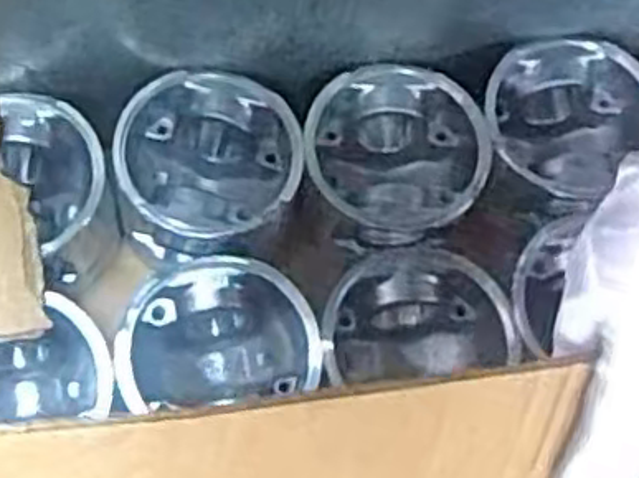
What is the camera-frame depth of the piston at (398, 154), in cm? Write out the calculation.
Edges: (305, 154), (493, 154)
Real size parallel to the image plane ≈ 12.0 cm
Size in pixels = 493 - 305 = 188 px
Focal length ≈ 980 px
Depth = focal length · real size / size in pixels = 980 · 12.0 / 188 = 62.6 cm
